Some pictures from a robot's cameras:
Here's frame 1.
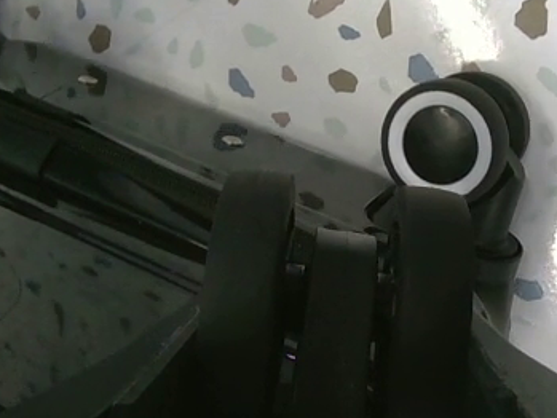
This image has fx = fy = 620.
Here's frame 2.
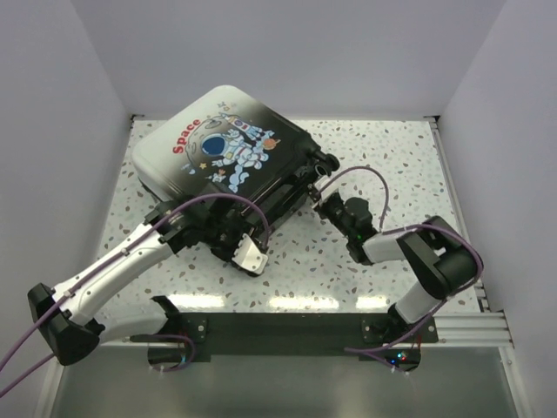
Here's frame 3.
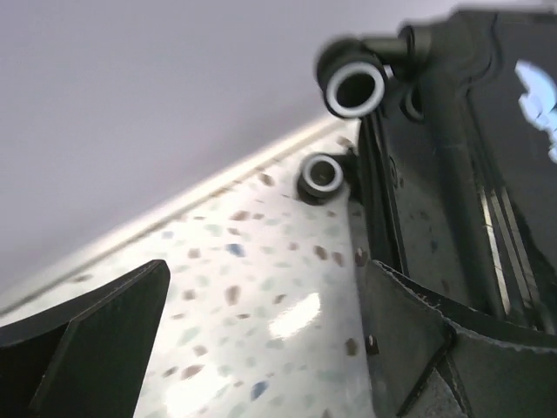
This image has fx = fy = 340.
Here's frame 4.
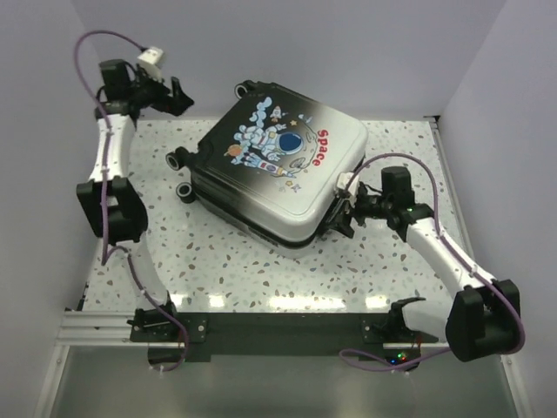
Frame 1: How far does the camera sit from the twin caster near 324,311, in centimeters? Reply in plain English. Around 11.5 cm.
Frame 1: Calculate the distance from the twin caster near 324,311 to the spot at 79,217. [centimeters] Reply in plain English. Somewhere around 15.7 cm.
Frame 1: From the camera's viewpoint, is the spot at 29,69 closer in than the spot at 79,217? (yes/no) No.
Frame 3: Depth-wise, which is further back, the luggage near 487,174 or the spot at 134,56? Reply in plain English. The farther one is the spot at 134,56.
